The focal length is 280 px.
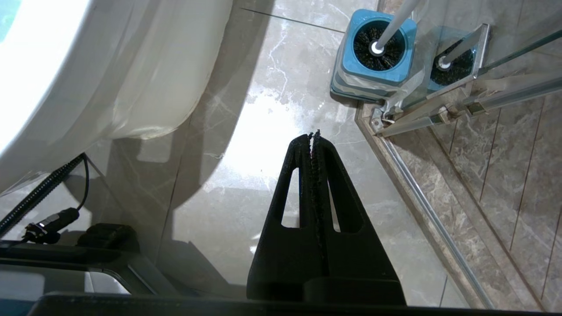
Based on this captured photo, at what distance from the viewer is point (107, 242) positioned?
0.487m

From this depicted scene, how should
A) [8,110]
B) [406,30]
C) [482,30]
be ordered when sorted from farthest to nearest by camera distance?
[406,30]
[482,30]
[8,110]

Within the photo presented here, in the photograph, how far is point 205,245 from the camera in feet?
1.949

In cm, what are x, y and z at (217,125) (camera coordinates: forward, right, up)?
(59.9, -13.7, 6.6)

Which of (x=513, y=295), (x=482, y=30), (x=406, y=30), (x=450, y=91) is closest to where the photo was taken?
(x=482, y=30)

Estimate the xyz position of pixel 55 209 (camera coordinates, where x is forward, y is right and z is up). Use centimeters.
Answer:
(59.4, -48.3, -11.3)

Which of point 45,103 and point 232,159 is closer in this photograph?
point 45,103

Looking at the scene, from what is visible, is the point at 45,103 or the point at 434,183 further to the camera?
the point at 434,183

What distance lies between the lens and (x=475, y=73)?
267 millimetres

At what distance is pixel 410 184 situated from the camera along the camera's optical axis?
1.776 ft

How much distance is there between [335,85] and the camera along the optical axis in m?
0.508

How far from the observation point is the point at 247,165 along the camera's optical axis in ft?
1.959

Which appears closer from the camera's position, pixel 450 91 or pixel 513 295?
pixel 450 91

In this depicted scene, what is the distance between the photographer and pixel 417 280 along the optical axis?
576 mm

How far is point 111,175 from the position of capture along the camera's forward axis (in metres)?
0.603

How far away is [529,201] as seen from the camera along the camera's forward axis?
55.9 cm

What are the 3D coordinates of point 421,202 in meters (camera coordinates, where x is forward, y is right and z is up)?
(0.541, 0.266, -0.087)

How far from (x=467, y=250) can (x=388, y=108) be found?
32.2 cm

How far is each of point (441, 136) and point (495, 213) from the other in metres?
0.186

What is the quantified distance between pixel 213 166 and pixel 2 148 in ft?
1.348

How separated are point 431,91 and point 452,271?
1.311 ft

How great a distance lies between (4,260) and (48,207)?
0.900 ft

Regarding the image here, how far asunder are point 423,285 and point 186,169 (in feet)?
1.803
